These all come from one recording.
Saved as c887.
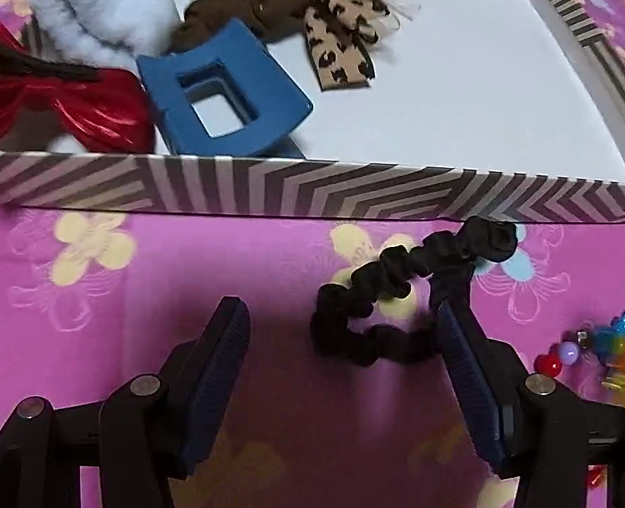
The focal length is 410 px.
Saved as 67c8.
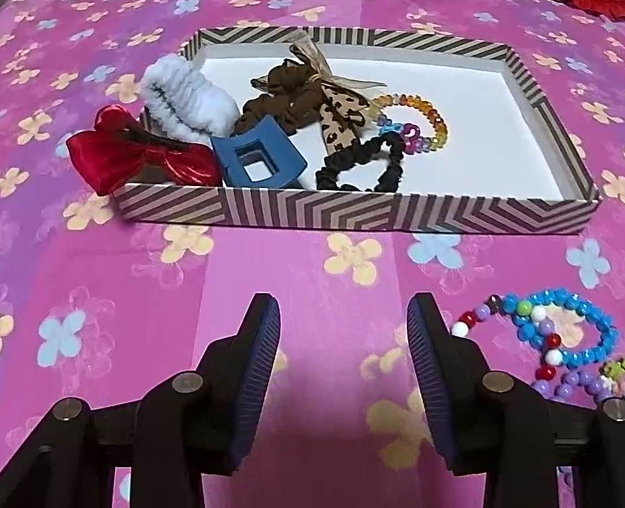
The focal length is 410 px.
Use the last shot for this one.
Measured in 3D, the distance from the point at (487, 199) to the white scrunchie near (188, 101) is 0.216 m.
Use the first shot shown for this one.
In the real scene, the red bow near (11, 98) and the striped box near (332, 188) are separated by 0.124 m, point to point.
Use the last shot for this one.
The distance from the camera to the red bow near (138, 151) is 0.246 m.
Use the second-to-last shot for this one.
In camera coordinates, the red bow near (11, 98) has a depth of 0.113 m.
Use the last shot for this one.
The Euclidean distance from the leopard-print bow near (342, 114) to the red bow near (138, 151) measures 0.145 m.
